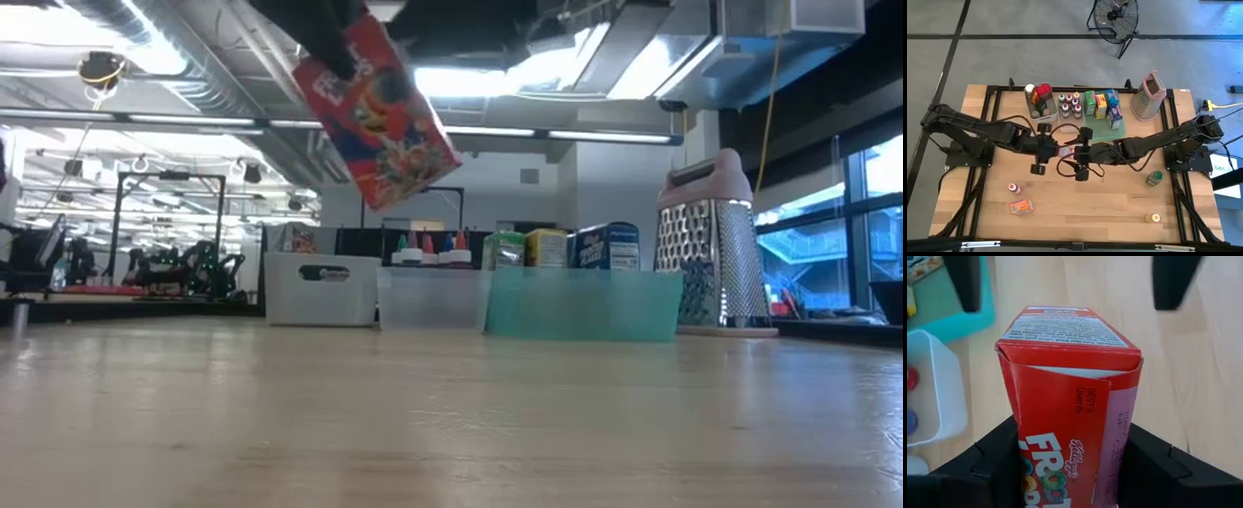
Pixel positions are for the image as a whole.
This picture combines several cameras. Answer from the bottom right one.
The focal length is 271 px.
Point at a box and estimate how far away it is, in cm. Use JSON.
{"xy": [1067, 403], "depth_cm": 7.2}
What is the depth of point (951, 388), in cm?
31.9
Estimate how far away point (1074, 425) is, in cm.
7.4
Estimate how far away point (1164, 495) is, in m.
0.061
